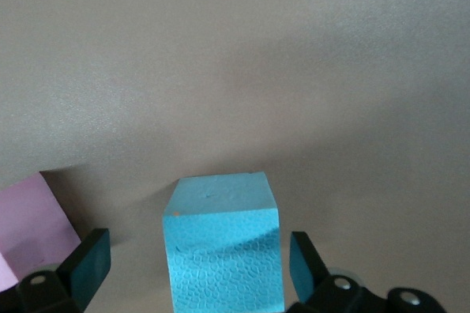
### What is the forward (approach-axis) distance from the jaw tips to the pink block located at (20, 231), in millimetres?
18 mm

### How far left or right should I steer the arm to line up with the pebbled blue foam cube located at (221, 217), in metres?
right by 0.011 m

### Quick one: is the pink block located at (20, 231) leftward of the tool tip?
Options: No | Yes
Yes

